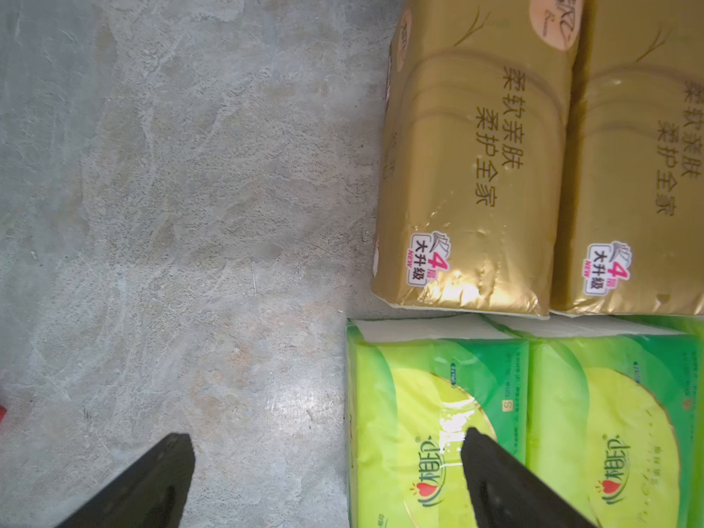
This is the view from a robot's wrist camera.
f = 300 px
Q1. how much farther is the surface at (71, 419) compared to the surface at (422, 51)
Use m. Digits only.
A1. 0.050

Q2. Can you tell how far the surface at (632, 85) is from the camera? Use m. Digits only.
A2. 0.159

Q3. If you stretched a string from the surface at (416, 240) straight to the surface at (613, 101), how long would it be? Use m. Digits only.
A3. 0.117

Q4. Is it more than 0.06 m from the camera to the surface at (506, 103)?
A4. yes

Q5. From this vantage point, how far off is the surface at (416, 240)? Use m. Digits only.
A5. 0.148

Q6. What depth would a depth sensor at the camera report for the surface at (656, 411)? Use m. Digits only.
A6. 0.168

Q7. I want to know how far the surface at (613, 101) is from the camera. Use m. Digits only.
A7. 0.159

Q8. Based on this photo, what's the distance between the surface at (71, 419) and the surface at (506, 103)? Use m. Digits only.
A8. 0.332

